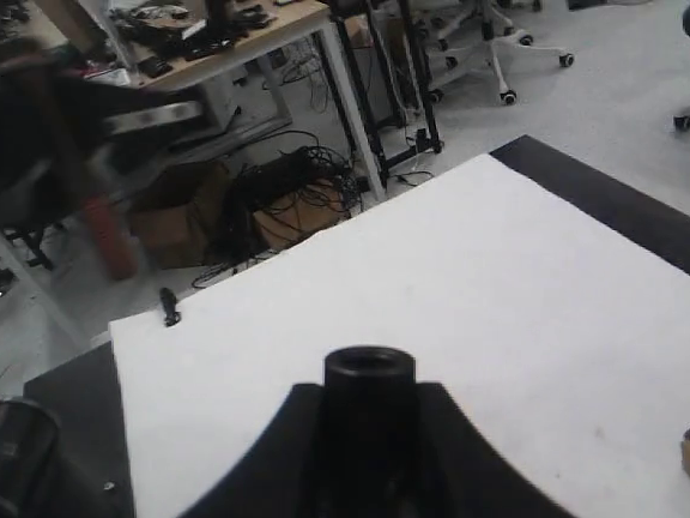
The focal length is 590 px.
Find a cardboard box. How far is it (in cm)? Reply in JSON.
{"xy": [174, 216], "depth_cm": 203.9}
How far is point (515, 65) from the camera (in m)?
2.797
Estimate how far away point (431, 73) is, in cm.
292.4
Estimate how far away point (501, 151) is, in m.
0.885
